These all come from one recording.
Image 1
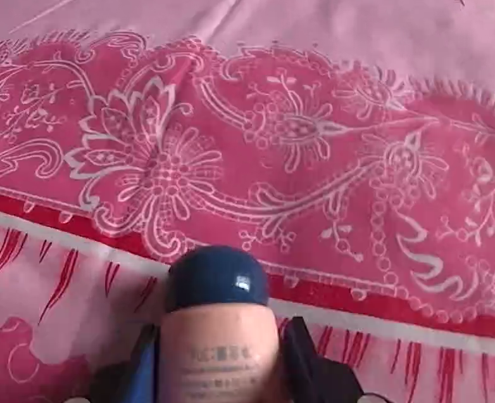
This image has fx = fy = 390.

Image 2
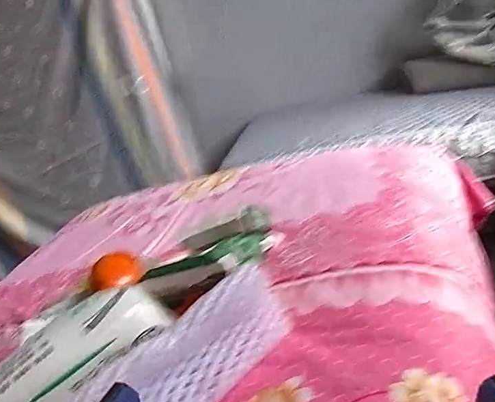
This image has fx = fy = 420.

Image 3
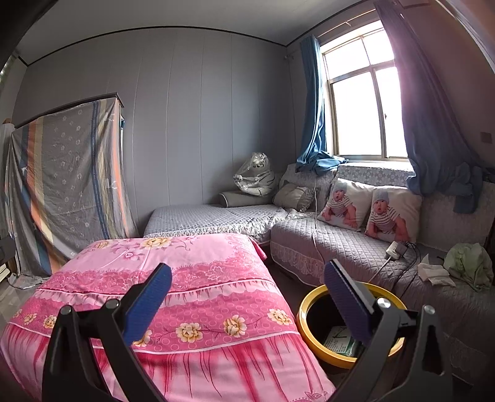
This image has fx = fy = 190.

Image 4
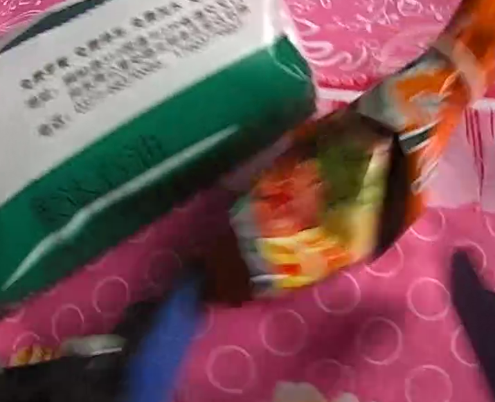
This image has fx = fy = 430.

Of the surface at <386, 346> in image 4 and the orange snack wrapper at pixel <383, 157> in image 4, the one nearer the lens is the orange snack wrapper at pixel <383, 157> in image 4.
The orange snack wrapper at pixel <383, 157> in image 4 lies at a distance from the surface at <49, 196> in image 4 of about 94 mm.
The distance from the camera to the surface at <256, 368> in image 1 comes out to 98 mm.
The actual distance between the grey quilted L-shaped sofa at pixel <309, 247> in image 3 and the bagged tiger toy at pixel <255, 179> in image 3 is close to 1288 mm.
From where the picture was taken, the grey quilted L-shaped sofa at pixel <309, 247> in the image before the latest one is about 1052 mm away.
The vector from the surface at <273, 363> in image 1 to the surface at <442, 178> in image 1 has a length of 100 mm.
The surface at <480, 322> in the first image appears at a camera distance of 111 mm.
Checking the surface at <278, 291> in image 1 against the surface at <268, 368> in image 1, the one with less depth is the surface at <268, 368> in image 1.
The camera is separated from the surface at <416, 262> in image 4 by 131 mm.
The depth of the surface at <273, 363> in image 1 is 101 mm.
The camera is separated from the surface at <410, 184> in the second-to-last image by 865 mm.
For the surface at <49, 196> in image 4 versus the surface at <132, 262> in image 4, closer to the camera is the surface at <49, 196> in image 4.
